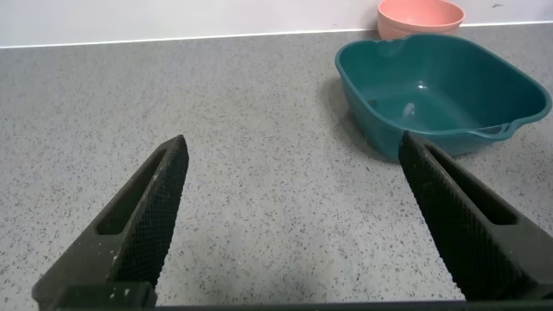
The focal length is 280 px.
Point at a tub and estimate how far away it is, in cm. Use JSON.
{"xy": [441, 95], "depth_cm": 42.3}
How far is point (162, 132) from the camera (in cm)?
38.7
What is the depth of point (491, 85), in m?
0.361
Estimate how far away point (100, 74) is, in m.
0.497
